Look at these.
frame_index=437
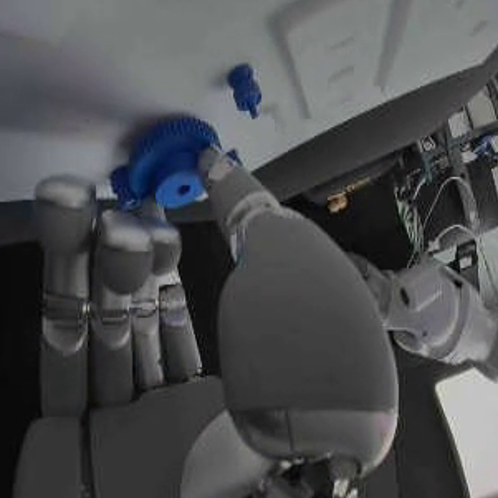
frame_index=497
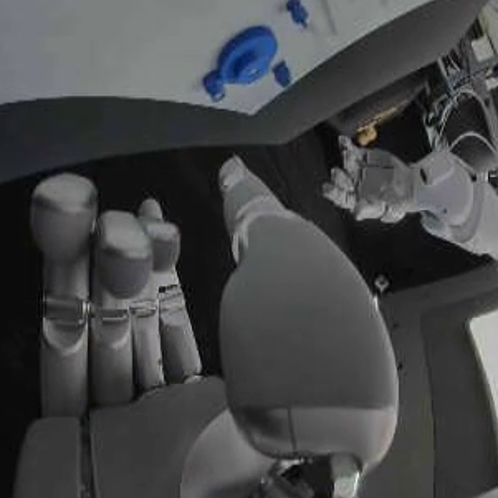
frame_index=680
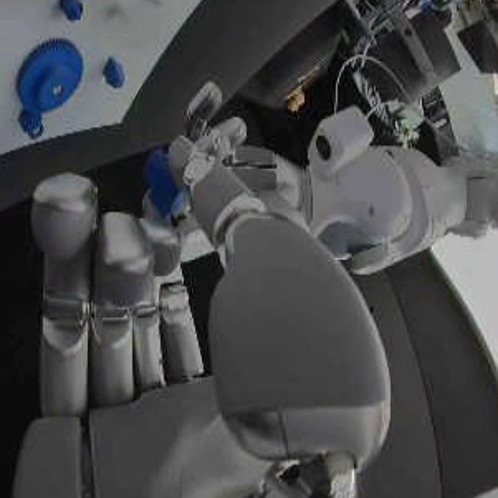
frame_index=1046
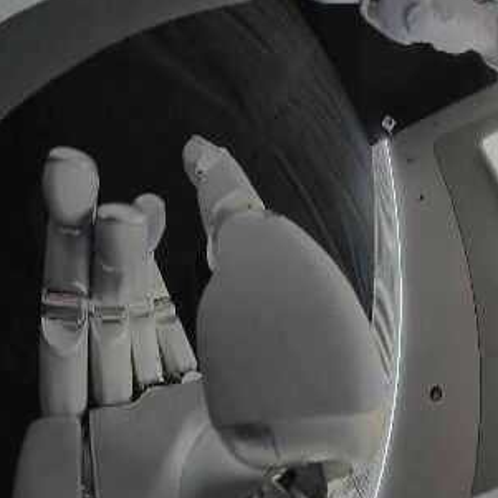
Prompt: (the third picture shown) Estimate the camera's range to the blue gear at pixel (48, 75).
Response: about 10.4 centimeters

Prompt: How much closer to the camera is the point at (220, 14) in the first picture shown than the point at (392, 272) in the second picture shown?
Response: 289.1 centimeters

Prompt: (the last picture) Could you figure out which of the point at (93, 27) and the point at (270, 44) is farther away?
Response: the point at (270, 44)

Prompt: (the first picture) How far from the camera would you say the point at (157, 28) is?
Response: about 5.9 centimeters

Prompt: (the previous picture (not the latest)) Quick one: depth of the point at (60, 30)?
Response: about 9.5 centimeters

